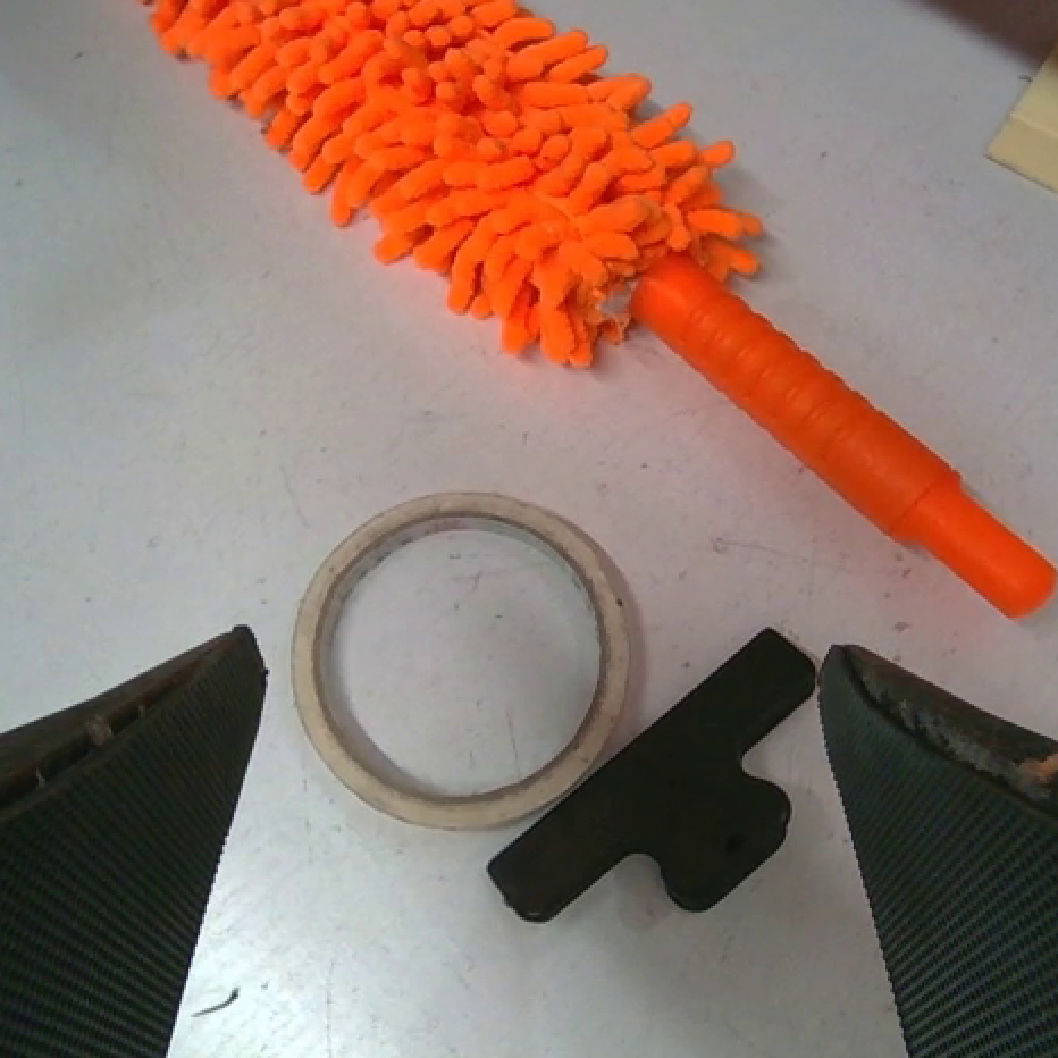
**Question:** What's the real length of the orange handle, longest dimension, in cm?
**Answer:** I'd guess 13.9 cm.

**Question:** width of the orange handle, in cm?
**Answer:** Roughly 2.3 cm.

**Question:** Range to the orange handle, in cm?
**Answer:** Around 23.4 cm.

